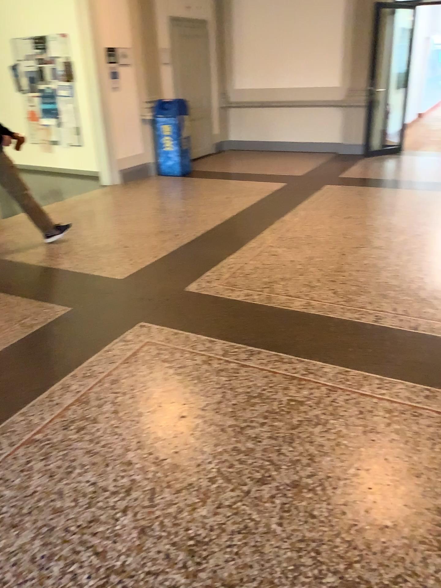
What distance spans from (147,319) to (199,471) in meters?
1.36

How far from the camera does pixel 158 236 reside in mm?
4719

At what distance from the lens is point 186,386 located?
2.47 metres

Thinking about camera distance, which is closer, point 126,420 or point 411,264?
point 126,420

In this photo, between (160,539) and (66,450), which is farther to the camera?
(66,450)

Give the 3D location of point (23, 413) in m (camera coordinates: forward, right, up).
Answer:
(2.30, -0.93, -0.59)

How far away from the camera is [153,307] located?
10.8ft

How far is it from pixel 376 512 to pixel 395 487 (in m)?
0.15

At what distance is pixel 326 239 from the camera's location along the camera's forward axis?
449 cm

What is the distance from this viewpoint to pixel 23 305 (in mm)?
3455

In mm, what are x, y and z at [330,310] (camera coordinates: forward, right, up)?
(3156, 719, -145)

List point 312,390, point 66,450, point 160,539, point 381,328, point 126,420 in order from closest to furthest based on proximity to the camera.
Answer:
1. point 160,539
2. point 66,450
3. point 126,420
4. point 312,390
5. point 381,328

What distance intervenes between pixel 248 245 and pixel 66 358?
6.97 feet

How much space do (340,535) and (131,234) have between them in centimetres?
367

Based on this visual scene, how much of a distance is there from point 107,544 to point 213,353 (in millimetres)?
1241

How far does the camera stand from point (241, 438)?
2.10m

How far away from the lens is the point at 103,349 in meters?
2.82

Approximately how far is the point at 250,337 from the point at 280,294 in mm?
635

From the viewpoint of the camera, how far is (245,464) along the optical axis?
1963 mm

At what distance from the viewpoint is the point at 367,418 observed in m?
2.19

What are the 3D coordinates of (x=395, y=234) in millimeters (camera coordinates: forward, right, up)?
(4531, 1629, 494)

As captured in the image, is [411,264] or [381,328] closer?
[381,328]

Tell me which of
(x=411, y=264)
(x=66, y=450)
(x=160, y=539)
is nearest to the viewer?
(x=160, y=539)
